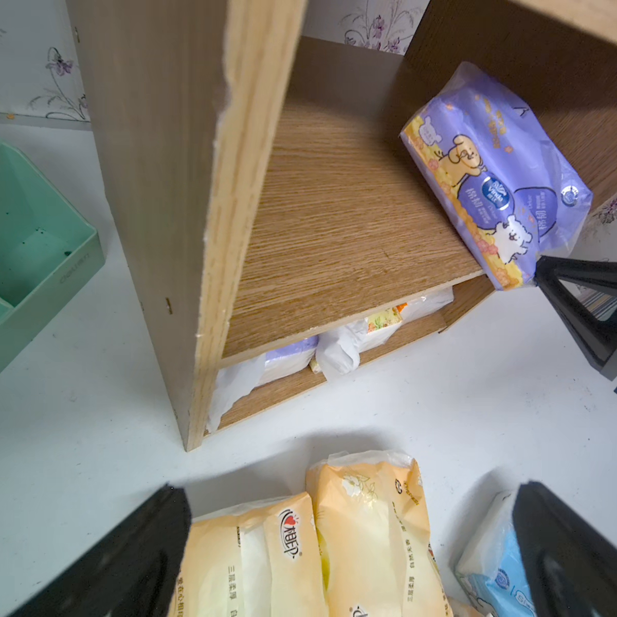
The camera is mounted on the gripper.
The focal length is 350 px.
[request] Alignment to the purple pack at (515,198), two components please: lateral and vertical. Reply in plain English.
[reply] For the TCP to aim directly at the purple pack at (515,198), the required in-plane correction is 4.5 inches right and 1.6 inches up.
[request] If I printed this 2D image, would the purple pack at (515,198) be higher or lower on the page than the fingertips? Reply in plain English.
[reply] The purple pack at (515,198) is higher in the 2D image.
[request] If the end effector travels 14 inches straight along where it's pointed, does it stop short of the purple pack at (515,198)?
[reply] No.
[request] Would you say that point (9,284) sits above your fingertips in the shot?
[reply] Yes.
